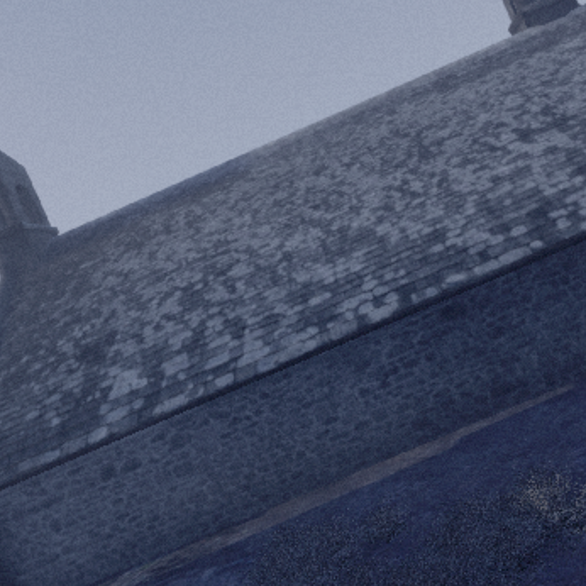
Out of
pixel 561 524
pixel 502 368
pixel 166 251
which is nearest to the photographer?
pixel 561 524

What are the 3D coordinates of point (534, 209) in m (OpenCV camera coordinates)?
(5.48, -1.90, 11.68)

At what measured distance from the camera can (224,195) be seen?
1725 cm

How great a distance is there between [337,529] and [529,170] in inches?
363

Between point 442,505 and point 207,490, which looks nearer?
point 442,505

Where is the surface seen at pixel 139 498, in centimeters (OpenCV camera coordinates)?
(-331, 455, 1257)

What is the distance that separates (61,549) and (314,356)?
7.12 m

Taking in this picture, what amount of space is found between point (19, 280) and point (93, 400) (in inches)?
278

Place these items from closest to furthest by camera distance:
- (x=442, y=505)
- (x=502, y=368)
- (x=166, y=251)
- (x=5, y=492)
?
(x=442, y=505) → (x=502, y=368) → (x=5, y=492) → (x=166, y=251)

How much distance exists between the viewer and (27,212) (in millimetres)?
19945

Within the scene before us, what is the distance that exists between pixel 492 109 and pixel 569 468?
11.2m

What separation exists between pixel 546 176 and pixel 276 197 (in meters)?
7.48

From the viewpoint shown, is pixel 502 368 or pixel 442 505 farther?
pixel 502 368

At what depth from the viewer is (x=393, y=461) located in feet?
37.4

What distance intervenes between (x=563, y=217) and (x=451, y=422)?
5105 mm

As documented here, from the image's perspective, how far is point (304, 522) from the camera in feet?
32.1

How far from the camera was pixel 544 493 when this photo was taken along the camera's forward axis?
20.8 ft

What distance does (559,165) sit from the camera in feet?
40.2

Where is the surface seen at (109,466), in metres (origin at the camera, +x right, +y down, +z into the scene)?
(-3.98, 3.83, 12.64)

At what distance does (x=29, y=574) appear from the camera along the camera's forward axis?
13.0m

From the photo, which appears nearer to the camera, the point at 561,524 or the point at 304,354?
the point at 561,524

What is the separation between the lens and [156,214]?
1805 cm

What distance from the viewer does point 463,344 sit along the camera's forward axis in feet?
37.3
